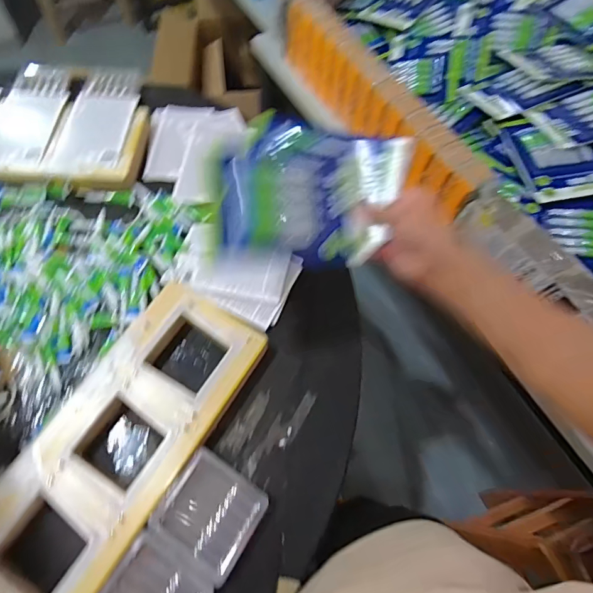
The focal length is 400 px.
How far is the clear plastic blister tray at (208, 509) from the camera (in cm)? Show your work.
Endpoints: (241, 474), (183, 556)
Physical size ≈ 11.7 cm
Size in the image = √((241 - 183)² + (556 - 474)²) = 100 px
Distance = focal length · physical size / size in the image = 400 · 11.7 / 100 = 46.8 cm
